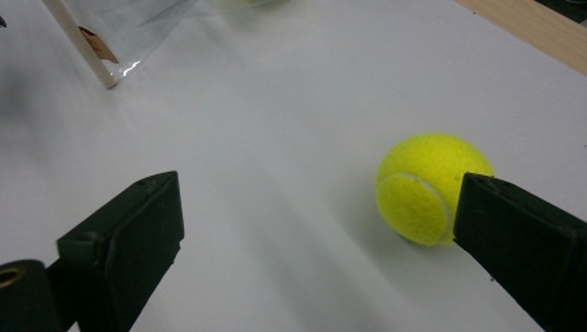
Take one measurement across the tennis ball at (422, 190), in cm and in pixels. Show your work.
Actual size ~ 6.1 cm
Opposite edges: (398, 232), (455, 137)
Size in pixels = sqrt((455 - 398)**2 + (232 - 137)**2) = 111 px
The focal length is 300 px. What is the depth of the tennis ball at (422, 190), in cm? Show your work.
Depth = focal length * actual size / size in pixels = 300 * 6.1 / 111 = 16.5 cm
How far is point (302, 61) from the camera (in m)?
0.281
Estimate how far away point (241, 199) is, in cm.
22.0
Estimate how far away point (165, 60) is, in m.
0.291
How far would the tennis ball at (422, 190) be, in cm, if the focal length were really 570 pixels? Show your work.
Depth = focal length * actual size / size in pixels = 570 * 6.1 / 111 = 31.3 cm
